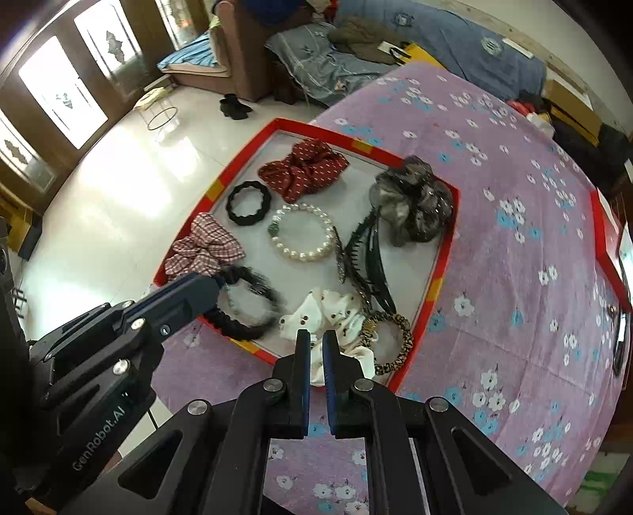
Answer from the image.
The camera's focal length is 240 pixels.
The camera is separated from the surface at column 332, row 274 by 0.244 m.
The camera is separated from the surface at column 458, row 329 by 0.226 m.
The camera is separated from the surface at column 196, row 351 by 0.227 m.
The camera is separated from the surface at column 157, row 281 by 0.218 m.
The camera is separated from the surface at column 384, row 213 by 0.239 m.
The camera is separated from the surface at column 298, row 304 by 0.236 m.
